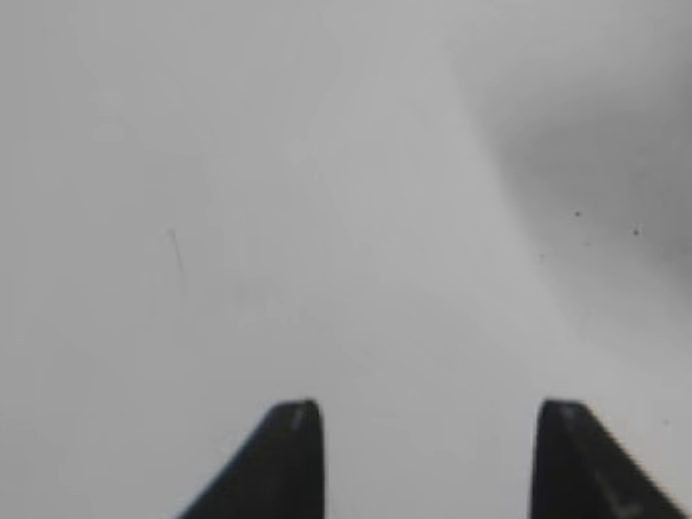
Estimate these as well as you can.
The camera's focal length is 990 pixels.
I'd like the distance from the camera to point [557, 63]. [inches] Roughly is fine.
Approx. 21 inches.
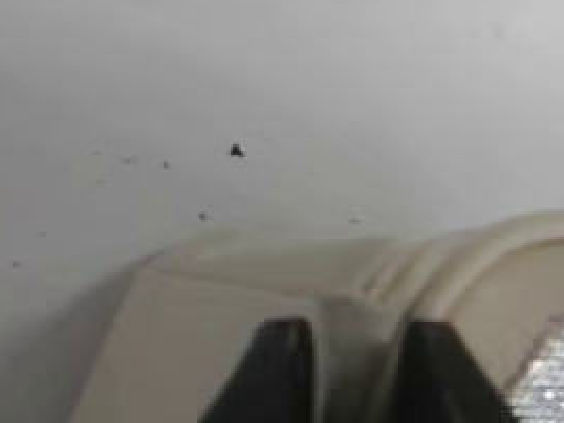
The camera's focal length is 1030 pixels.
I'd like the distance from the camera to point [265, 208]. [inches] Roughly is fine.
Approx. 11 inches.
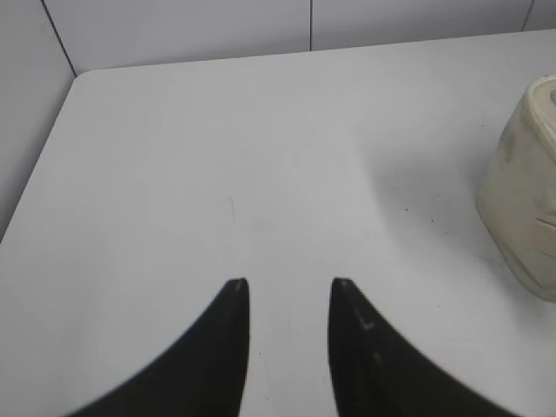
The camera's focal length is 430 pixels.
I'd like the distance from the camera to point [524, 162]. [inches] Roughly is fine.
Approx. 14 inches.
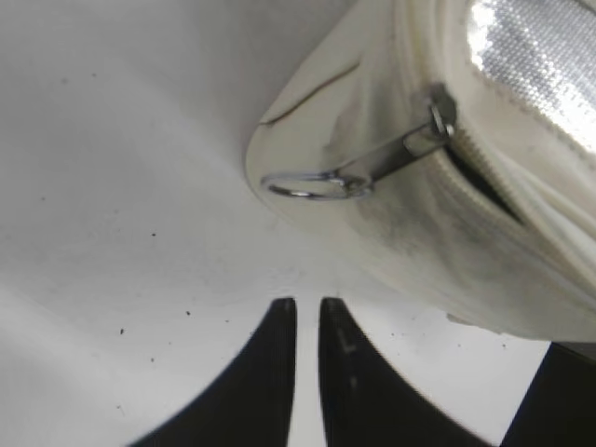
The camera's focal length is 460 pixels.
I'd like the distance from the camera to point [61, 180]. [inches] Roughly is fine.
Approx. 8 inches.
